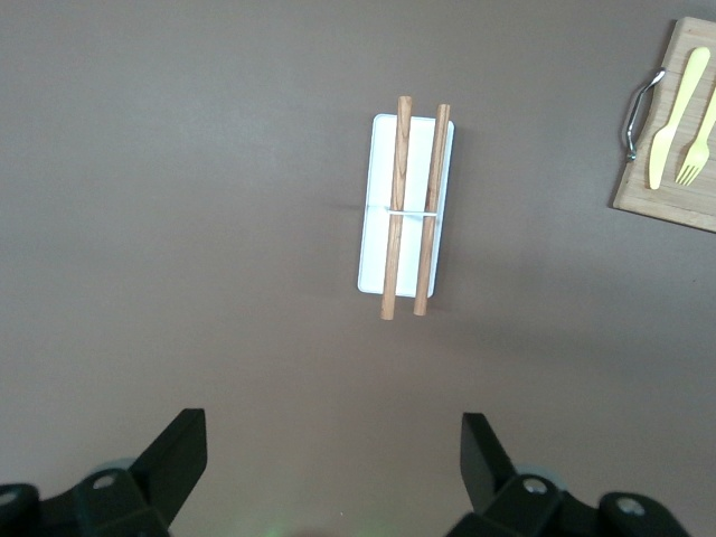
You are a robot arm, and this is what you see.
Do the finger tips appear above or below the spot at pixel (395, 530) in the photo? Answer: The finger tips appear above the spot at pixel (395, 530) in the photo.
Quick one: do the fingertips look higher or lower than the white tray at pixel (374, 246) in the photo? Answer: In the photo, the fingertips appear lower than the white tray at pixel (374, 246).
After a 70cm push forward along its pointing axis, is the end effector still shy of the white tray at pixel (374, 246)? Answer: No
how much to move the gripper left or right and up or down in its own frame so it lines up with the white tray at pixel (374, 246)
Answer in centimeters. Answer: Aligning the claw with the white tray at pixel (374, 246) in the tool frame takes 2.7cm to the right and 6.1cm up.
